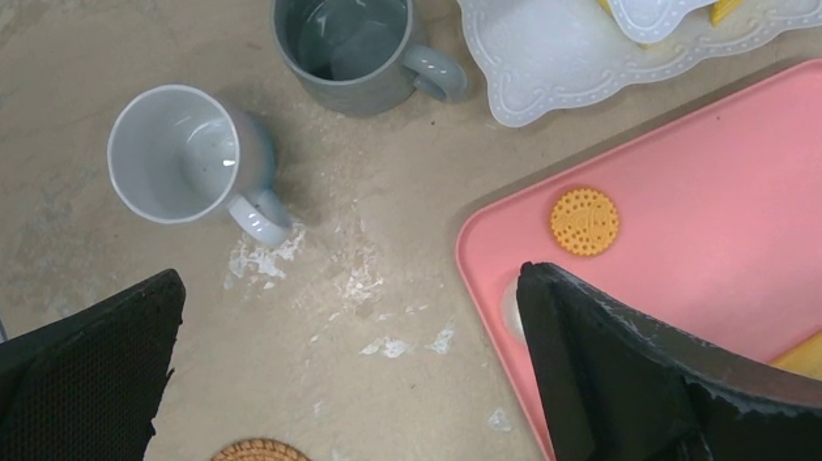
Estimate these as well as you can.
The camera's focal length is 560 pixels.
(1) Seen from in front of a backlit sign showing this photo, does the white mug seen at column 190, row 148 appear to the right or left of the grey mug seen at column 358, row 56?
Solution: left
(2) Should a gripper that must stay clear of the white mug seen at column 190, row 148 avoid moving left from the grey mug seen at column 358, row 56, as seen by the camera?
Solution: yes
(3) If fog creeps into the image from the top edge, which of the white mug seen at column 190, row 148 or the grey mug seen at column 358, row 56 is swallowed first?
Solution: the grey mug
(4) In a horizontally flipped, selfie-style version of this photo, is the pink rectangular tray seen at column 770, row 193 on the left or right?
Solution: left
